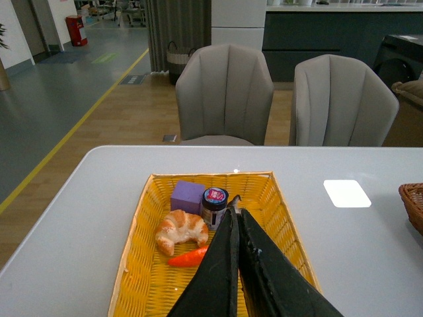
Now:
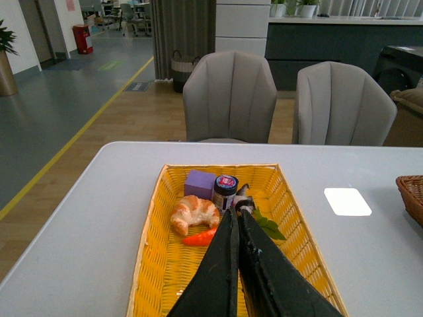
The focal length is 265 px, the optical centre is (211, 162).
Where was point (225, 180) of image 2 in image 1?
[213, 194]
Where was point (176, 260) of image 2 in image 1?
[161, 284]
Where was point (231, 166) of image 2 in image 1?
[222, 175]
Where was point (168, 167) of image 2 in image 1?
[154, 177]
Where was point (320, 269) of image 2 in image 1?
hidden
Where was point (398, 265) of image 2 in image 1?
[401, 286]
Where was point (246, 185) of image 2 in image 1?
[238, 196]
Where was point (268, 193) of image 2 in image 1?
[262, 203]
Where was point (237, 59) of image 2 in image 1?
[232, 52]
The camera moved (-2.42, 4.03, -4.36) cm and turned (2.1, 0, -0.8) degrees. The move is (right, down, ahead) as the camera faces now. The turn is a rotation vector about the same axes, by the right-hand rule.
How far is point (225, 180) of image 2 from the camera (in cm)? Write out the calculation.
In image 1: (213, 194)
Lens distortion: small
With the camera's turn undone = (213, 194) rotated by (-2.1, 0, 0.8) degrees = (212, 204)
Parallax in y = 204 - 180 = 24 px
Pixels from centre = 204 - 162 = 42 px
Depth = (focal length * move down - pixels from centre * move ahead) / parallax = (265 * 4.03 - 42 * (-4.36)) / 24 = (1067.95 - (-183.12)) / 24 = 1251.07 / 24 = 52.1 cm
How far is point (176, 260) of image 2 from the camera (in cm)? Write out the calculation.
In image 1: (161, 284)
Lens distortion: small
With the camera's turn undone = (161, 284) rotated by (-2.1, 0, 0.8) degrees = (158, 295)
Parallax in y = 295 - 260 = 35 px
Pixels from centre = 295 - 162 = 133 px
Depth = (focal length * move down - pixels from centre * move ahead) / parallax = (265 * 4.03 - 133 * (-4.36)) / 35 = (1067.95 - (-579.88)) / 35 = 1647.83 / 35 = 47.1 cm
